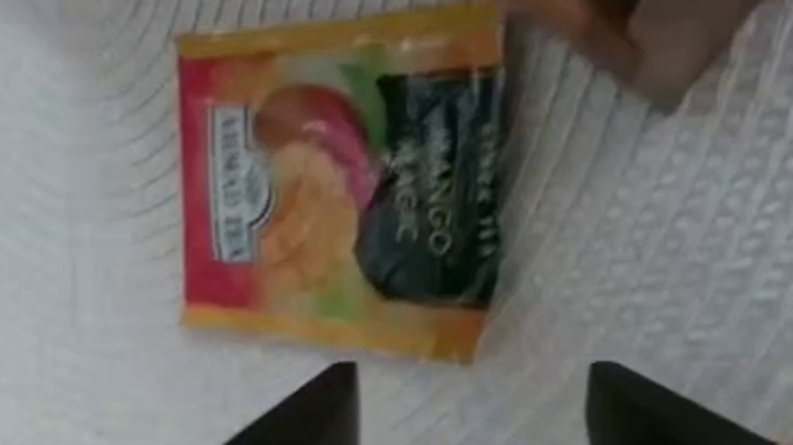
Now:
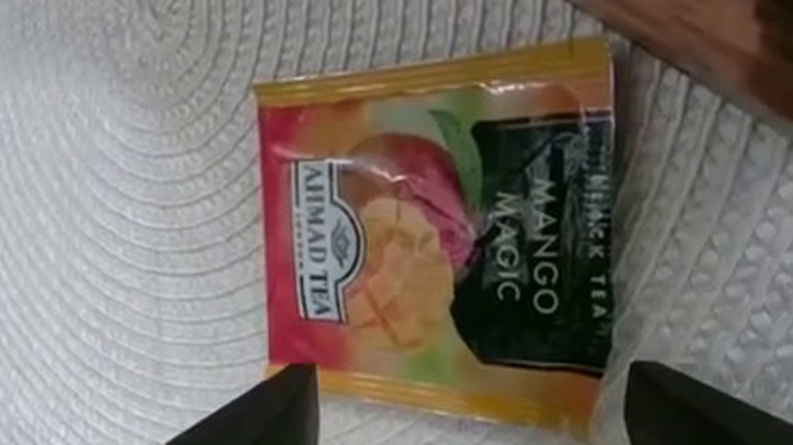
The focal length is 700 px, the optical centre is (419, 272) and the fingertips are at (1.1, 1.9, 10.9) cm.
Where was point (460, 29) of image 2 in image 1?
out of view
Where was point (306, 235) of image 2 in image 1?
[221, 180]
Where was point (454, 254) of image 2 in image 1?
[358, 199]
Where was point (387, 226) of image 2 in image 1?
[297, 173]
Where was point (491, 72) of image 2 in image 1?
[394, 30]
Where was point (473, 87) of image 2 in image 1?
[378, 44]
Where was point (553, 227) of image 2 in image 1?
[447, 174]
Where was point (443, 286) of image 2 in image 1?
[348, 229]
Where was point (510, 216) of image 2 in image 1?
[408, 163]
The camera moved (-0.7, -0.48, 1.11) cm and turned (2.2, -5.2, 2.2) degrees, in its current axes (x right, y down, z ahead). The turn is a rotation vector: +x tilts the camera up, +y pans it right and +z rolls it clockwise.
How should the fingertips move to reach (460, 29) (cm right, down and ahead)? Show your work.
Same point in image 1: out of view, so can't triangulate
Depth by eye: about 12.8 cm
Right of the camera = (x - centre x) * depth / focal length = (460 - 419) * 12.8 / 700 = 0.7 cm
Down from the camera = (y - centre y) * depth / focal length = (29 - 272) * 12.8 / 700 = -4.4 cm
Offset = (right, down, depth) - fingertips = (0.7, -4.4, 12.8) - (1.1, 1.9, 10.9) = (-0.4, -6.3, 1.9) cm
If I closed now, would that point be between the fingertips? no
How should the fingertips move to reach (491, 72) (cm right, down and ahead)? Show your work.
Same point in image 1: (394, 30)
Lens distortion: small
Without the rotation = (394, 30) rotated by (-2.2, 5.2, -2.2) degrees = (449, 60)
Shift in x = 449 - 491 = -42 px
Pixels from centre = 449 - 419 = 30 px
Depth = (focal length * move right - pixels from centre * move ahead) / shift = (700 * (-0.7) - 30 * 1.11) / (-42) = (-490 - 33.3) / (-42) = -523.3 / (-42) = 12.5 cm
Right of the camera = (x - centre x) * depth / focal length = (491 - 419) * 12.5 / 700 = 1.3 cm
Down from the camera = (y - centre y) * depth / focal length = (72 - 272) * 12.5 / 700 = -3.6 cm
Offset = (right, down, depth) - fingertips = (1.3, -3.6, 12.5) - (1.1, 1.9, 10.9) = (0.2, -5.5, 1.6) cm
If I closed now, would that point be between the fingertips? no
